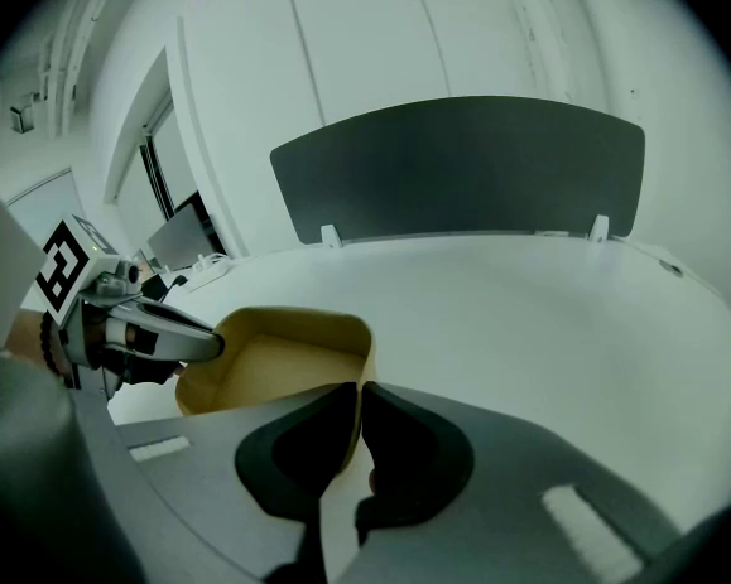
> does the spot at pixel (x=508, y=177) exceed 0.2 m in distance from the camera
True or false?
True
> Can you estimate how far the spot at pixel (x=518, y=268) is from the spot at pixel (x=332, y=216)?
About 0.368 m apart.
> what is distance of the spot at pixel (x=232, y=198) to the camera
Somewhere near 0.562 m.
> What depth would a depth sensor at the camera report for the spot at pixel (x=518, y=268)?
Approximately 0.243 m.
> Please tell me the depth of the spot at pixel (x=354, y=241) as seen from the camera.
Approximately 0.438 m.
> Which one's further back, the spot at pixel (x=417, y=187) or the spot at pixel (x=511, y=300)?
The spot at pixel (x=417, y=187) is further.
